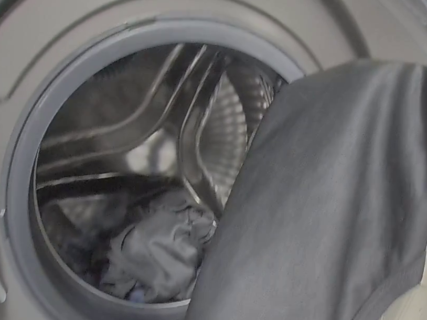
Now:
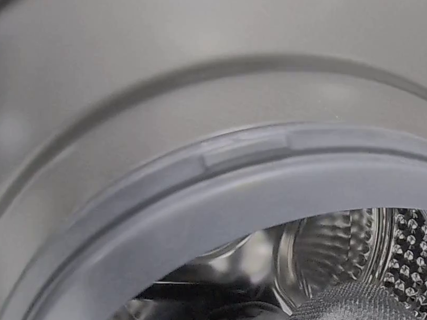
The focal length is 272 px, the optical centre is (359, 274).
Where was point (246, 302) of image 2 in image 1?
[157, 189]
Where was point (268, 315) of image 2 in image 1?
[174, 194]
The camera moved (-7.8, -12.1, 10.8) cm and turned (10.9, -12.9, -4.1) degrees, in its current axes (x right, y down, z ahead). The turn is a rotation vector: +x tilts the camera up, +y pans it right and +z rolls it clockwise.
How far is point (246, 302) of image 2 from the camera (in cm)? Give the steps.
In image 1: (157, 189)
Lens distortion: too large to triangulate
Depth ≈ 36.0 cm
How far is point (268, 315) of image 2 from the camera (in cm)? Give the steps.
In image 1: (174, 194)
Lens distortion: too large to triangulate
Depth ≈ 34.7 cm
